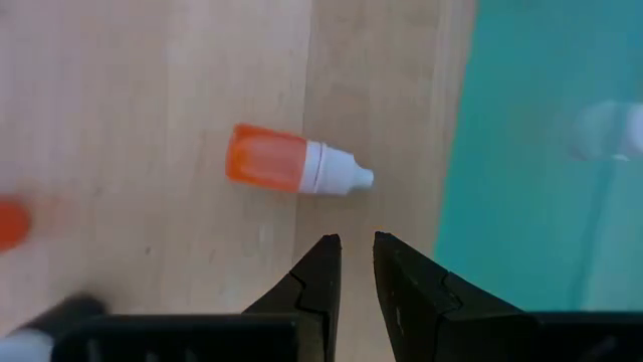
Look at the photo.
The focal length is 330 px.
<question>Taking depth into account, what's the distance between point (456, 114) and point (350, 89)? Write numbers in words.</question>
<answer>Forty-four millimetres</answer>
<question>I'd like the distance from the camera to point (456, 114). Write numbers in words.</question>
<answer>One hundred twenty-nine millimetres</answer>
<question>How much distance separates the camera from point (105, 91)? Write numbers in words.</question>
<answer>One hundred ten millimetres</answer>
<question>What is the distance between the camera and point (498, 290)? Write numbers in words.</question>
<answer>One hundred forty-one millimetres</answer>
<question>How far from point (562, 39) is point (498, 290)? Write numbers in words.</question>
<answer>One hundred eight millimetres</answer>
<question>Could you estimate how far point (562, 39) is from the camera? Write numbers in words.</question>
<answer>One hundred thirty-three millimetres</answer>
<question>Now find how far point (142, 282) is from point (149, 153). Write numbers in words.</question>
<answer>Forty-seven millimetres</answer>
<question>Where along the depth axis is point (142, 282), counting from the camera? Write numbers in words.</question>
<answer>One hundred eighteen millimetres</answer>
